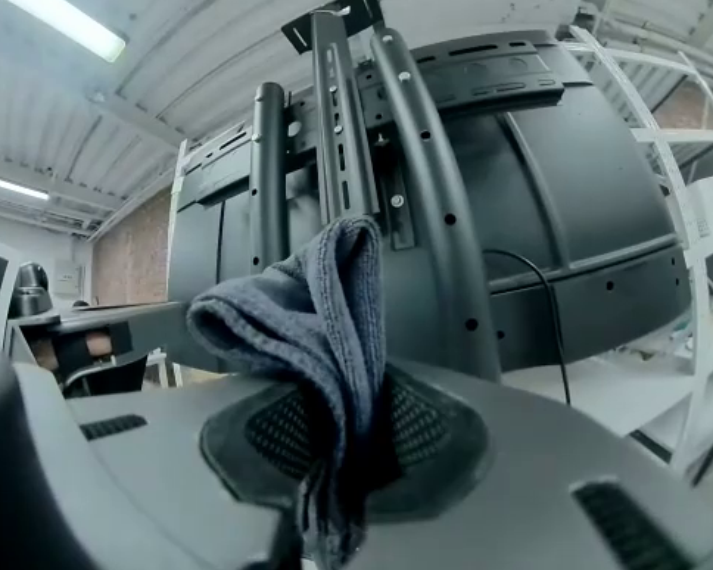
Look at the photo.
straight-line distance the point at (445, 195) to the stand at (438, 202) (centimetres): 1.0
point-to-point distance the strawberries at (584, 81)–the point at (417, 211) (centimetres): no strawberries in this image
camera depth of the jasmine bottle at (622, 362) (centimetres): jasmine bottle not visible
